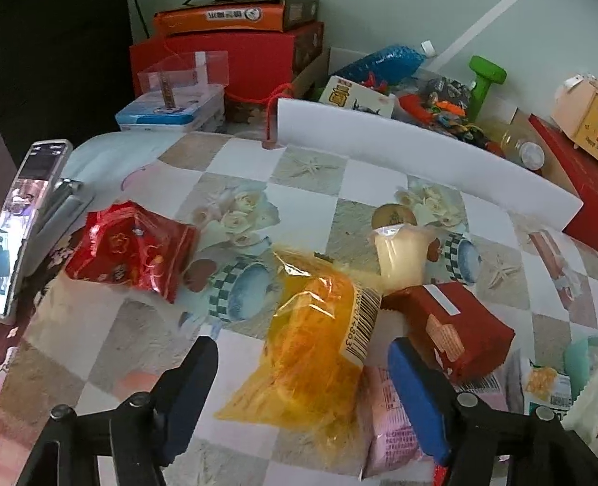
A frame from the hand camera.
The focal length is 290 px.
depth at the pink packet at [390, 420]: 0.112 m.
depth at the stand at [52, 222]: 0.208 m.
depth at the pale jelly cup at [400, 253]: 0.176 m.
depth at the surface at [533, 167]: 0.314 m.
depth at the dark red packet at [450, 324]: 0.136 m.
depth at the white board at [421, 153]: 0.286 m.
